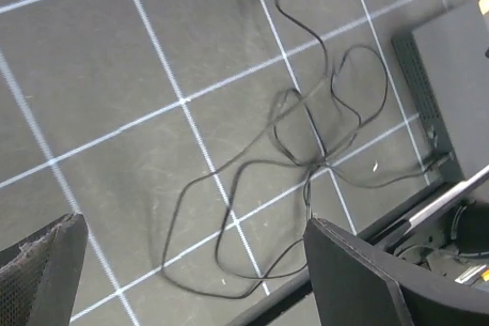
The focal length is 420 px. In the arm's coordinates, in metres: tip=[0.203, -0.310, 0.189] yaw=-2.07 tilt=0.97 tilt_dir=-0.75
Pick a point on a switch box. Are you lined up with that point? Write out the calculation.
Switch box: pixel (459, 89)
Going straight down, the gripper lands at: (114, 210)
Offset right in the image ≈ 0.327 m
Offset up in the image ≈ 0.116 m
Image right, in the arm's axes = (cos(yaw), sin(yaw)) = (cos(-2.07), sin(-2.07)) = (-0.479, -0.878)
Image up, in the arm's axes = (-sin(yaw), cos(yaw)) = (0.878, -0.479)
Move = offset right * image right + offset up * image up = 0.327 * (-0.479, -0.878) + 0.116 * (0.878, -0.479) = (-0.055, -0.343) m
Goal = tip + move = (0.203, -0.310) + (-0.055, -0.343) = (0.148, -0.653) m
Distance to move = sqrt((-0.055)^2 + (-0.343)^2) = 0.347 m
Lined up (within 0.02 m)? 0.347 >= 0.02, so no
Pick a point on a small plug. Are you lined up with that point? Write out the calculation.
Small plug: pixel (439, 160)
Going straight down, the gripper lands at: (114, 210)
Offset right in the image ≈ 0.319 m
Offset up in the image ≈ 0.046 m
Image right, in the arm's axes = (cos(yaw), sin(yaw)) = (cos(-2.07), sin(-2.07)) = (-0.479, -0.878)
Image up, in the arm's axes = (-sin(yaw), cos(yaw)) = (0.878, -0.479)
Move = offset right * image right + offset up * image up = 0.319 * (-0.479, -0.878) + 0.046 * (0.878, -0.479) = (-0.112, -0.302) m
Goal = tip + move = (0.203, -0.310) + (-0.112, -0.302) = (0.091, -0.612) m
Distance to move = sqrt((-0.112)^2 + (-0.302)^2) = 0.322 m
Lined up (within 0.02 m)? 0.322 >= 0.02, so no
